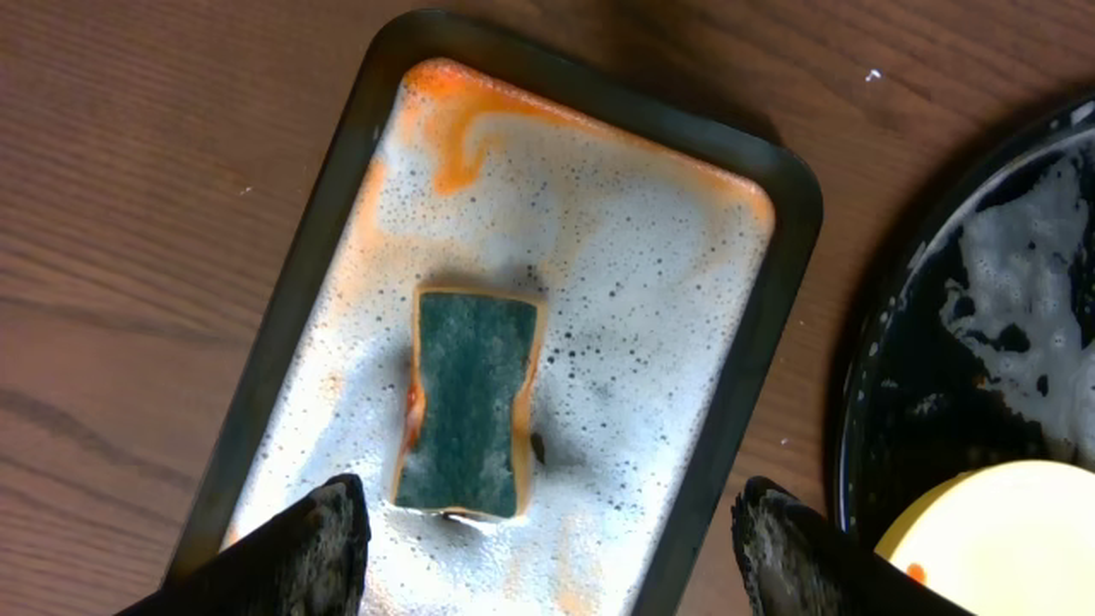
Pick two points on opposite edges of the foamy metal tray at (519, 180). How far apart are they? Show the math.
Actual span ≈ 21.5 cm
Opposite edges: (278, 286), (732, 457)
Span in pixels = √((732 - 278)² + (457 - 286)²) = 485 px
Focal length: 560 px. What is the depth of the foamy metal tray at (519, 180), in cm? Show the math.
Depth = focal length · actual span / span in pixels = 560 · 21.5 / 485 = 24.8 cm
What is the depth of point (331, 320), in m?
0.24
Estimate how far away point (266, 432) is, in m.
0.24
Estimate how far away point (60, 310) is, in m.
0.24
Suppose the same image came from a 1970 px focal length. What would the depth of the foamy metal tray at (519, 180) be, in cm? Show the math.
Depth = focal length · actual span / span in pixels = 1970 · 21.5 / 485 = 87.3 cm
